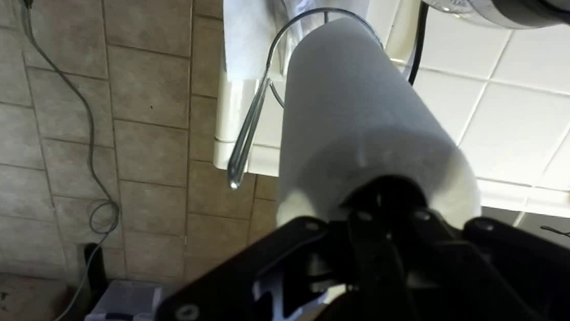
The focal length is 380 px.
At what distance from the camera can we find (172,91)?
4.928ft

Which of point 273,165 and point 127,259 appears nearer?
point 273,165

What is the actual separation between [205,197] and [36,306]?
1.049 metres

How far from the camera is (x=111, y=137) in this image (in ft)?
5.304

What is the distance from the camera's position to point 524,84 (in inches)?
19.72

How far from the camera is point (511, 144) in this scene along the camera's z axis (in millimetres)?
550

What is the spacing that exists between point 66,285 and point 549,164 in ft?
7.580

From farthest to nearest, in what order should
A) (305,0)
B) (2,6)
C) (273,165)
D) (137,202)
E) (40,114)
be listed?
(137,202) → (40,114) → (2,6) → (273,165) → (305,0)

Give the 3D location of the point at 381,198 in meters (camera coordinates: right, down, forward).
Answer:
(0.038, 0.015, 0.147)

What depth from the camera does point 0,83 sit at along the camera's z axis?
1518mm

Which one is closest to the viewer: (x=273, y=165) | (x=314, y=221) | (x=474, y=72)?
(x=314, y=221)

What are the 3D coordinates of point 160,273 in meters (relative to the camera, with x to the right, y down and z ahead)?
(-0.661, 0.600, 2.032)

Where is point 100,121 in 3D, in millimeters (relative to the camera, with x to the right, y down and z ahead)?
(-754, -161, 1582)

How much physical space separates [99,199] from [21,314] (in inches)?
27.83

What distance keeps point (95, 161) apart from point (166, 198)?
336 millimetres

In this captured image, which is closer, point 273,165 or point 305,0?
point 305,0

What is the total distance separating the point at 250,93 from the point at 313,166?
1.244ft

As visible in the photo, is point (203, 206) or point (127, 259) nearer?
point (203, 206)

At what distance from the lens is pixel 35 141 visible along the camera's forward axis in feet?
5.395

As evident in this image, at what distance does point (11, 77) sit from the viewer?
1503 millimetres

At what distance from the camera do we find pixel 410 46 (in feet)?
1.566

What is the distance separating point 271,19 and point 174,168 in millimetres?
1329

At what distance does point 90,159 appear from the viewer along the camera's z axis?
1.678 metres
